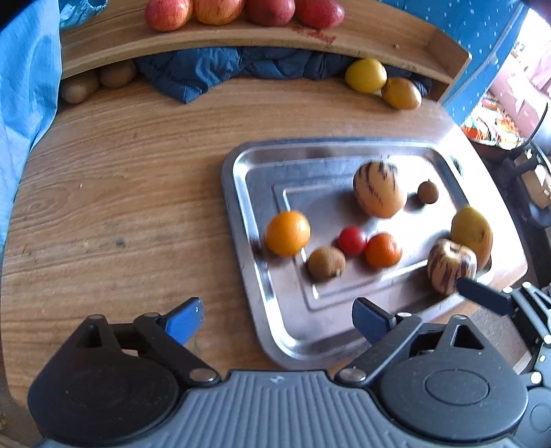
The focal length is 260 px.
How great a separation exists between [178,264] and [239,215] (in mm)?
63

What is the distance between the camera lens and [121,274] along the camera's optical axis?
178 millimetres

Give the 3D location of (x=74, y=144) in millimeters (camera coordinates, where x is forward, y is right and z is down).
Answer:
(214, -238, -110)

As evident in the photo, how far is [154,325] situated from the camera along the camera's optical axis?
0.283 ft

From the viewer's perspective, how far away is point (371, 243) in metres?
0.21

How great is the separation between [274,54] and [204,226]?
24.9cm

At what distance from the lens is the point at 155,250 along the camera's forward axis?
192 mm

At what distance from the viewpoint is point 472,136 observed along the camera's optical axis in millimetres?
1042

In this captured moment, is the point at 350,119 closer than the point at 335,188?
No

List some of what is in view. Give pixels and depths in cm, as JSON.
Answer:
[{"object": "steel tray", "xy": [248, 214], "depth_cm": 21.2}, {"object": "brown kiwi", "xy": [326, 263], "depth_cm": 19.0}, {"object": "mango", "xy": [472, 231], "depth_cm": 20.8}, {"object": "small kiwi", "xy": [428, 192], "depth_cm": 24.9}, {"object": "red tomato", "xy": [352, 240], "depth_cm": 20.8}]

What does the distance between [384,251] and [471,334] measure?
0.439ft

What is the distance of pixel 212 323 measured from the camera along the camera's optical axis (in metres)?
0.18

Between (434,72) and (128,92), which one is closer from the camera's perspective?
(128,92)

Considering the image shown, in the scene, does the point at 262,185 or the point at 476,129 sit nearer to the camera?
the point at 262,185

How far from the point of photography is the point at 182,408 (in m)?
0.05

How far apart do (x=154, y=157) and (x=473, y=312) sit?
385mm

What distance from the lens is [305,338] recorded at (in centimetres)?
18.6

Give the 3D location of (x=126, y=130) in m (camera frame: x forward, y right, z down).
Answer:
(0.233, -0.171, -0.121)
